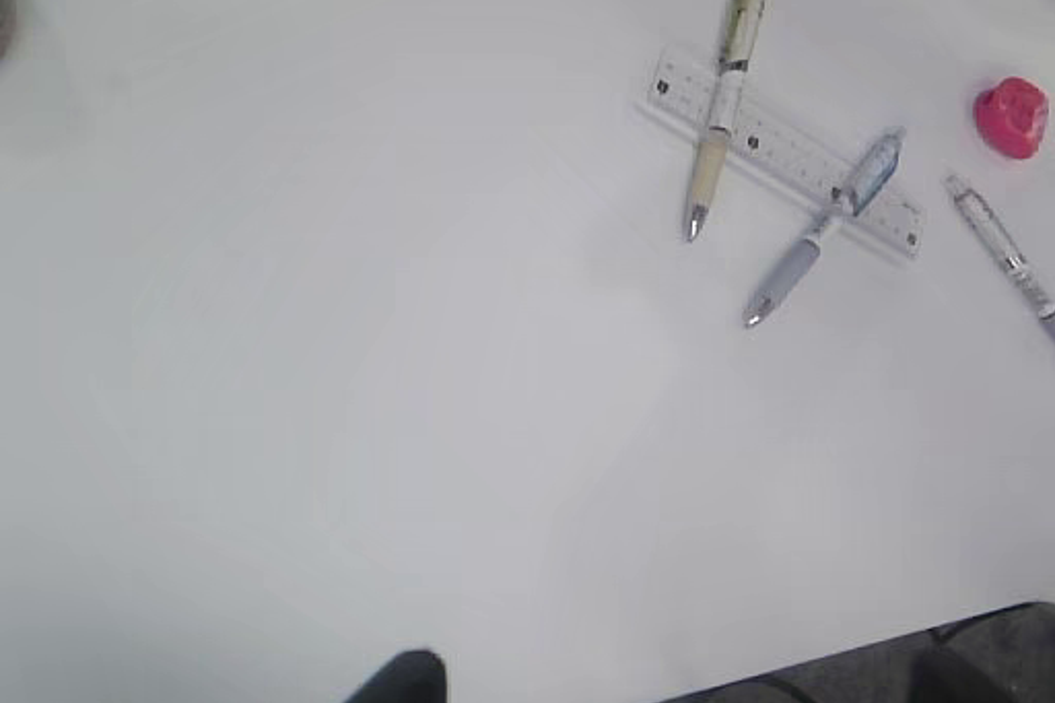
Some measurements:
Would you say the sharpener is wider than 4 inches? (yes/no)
No
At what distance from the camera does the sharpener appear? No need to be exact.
22 inches
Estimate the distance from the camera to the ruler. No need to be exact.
20 inches
